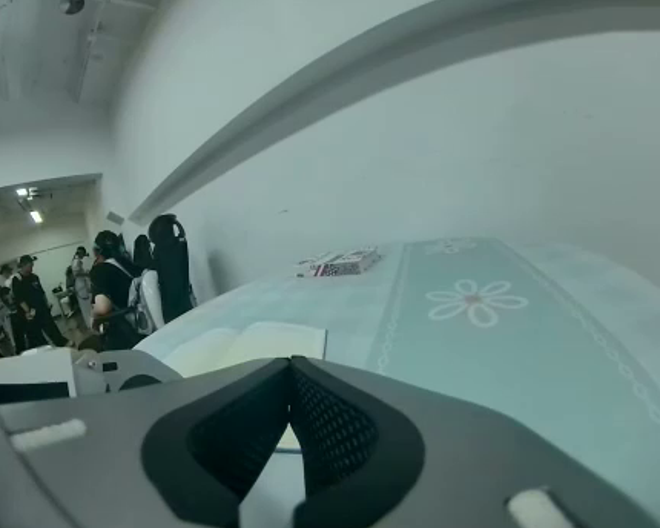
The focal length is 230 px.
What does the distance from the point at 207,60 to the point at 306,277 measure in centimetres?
126.8

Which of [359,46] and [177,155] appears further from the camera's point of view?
[177,155]

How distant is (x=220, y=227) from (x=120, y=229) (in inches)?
98.23

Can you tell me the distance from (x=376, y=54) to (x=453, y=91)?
0.317m

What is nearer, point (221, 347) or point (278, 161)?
point (221, 347)

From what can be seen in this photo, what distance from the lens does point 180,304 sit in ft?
3.855

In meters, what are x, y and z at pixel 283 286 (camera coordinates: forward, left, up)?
(0.676, 0.137, -0.067)

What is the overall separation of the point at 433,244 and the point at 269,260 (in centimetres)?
85.7

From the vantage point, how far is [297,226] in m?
1.105

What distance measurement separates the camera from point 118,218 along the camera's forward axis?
2.029 m

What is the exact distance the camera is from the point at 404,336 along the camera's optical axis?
30.4 cm

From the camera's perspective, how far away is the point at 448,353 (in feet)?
0.812

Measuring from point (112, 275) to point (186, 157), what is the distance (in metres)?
0.848

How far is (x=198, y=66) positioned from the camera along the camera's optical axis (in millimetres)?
909

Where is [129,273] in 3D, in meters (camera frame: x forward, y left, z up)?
(1.104, 1.208, -0.080)

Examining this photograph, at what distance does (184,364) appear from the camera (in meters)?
0.311

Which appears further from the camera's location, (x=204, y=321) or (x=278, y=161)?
(x=278, y=161)

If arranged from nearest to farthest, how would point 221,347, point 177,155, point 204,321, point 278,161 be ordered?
point 221,347 → point 204,321 → point 278,161 → point 177,155

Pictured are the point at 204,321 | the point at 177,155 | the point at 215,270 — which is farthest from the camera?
the point at 215,270

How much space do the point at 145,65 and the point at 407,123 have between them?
85.62 inches

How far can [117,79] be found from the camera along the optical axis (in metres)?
1.454

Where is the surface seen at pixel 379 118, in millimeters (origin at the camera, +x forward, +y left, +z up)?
(779, -200, 536)

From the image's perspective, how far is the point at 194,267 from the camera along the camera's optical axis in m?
1.744
